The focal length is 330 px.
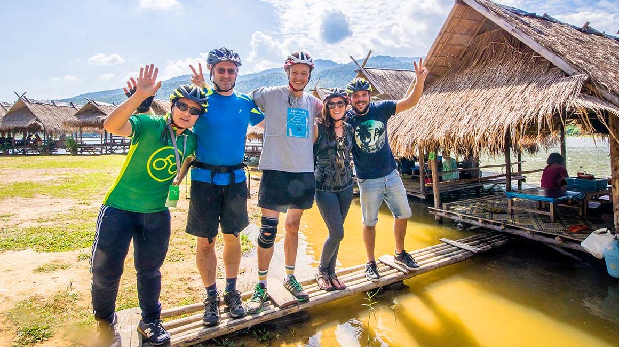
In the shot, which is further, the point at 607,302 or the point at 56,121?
the point at 56,121

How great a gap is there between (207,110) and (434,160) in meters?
6.15

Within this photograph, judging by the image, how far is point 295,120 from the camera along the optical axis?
311 centimetres

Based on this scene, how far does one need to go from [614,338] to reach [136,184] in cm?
466

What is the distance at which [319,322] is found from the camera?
353 cm

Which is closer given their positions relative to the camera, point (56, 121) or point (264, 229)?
point (264, 229)

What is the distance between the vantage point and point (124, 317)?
292 centimetres

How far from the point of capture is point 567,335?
11.1ft

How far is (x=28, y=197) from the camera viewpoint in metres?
8.62

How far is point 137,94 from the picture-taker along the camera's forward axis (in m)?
2.29

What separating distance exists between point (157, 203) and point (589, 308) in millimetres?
4814

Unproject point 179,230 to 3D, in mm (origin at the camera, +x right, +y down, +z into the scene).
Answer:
(-2507, 1097, 6410)

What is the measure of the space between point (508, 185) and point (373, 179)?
20.6ft

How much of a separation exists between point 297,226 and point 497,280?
320 cm

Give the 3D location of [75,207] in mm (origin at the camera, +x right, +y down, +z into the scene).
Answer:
(-5478, 793, 7777)

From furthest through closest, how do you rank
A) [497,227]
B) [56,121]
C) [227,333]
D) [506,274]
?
[56,121], [497,227], [506,274], [227,333]

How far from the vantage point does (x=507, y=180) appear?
848 centimetres

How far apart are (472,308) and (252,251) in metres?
3.38

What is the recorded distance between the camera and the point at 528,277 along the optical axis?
469 cm

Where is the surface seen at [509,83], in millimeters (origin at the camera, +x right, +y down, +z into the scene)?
(3723, -1671, 6172)

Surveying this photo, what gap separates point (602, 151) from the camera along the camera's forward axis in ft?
96.6

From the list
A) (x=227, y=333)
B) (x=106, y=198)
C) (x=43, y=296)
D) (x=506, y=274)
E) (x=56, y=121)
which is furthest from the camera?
(x=56, y=121)

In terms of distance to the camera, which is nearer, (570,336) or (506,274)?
(570,336)
